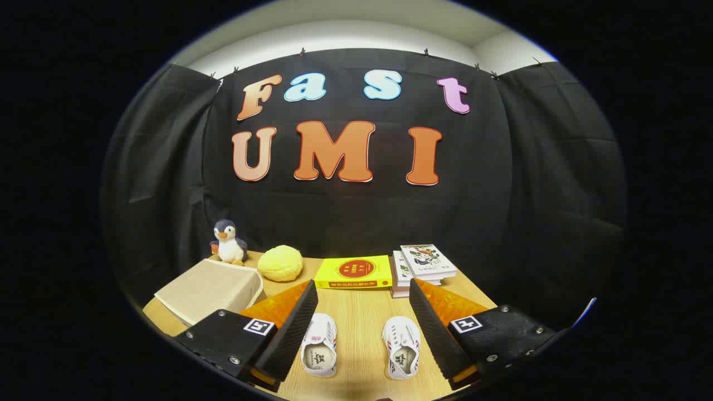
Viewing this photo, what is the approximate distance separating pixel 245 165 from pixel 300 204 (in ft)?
1.321

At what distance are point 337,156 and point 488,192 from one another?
2.582 feet

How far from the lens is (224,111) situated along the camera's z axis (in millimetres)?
760

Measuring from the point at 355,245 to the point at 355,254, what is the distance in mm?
51

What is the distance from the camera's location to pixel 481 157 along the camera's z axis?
30.00 inches

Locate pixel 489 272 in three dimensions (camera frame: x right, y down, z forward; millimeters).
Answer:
(788, 459, 855)

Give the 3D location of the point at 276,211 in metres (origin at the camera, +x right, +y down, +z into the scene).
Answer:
(-0.427, 0.021, 0.839)

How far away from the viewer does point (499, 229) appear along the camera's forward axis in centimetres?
81.1

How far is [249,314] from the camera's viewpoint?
3.01 inches

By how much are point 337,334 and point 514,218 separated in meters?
1.033

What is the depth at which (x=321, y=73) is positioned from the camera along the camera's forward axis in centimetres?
68.0

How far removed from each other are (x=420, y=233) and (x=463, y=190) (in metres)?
0.329

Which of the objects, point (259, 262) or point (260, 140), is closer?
point (259, 262)

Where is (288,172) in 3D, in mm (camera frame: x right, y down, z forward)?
(-342, -186, 793)

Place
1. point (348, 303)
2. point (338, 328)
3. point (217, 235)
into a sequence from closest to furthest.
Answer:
point (338, 328)
point (348, 303)
point (217, 235)

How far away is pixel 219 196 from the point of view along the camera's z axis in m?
0.849

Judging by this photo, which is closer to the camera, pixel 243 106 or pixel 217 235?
pixel 217 235

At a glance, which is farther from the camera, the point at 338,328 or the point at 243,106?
the point at 243,106

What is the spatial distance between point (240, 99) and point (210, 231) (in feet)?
3.159

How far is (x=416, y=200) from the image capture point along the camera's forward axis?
81.7 centimetres

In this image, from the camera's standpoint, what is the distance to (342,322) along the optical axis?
40.3 cm

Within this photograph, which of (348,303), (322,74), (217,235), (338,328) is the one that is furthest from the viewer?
(322,74)

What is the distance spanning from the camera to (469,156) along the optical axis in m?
0.765
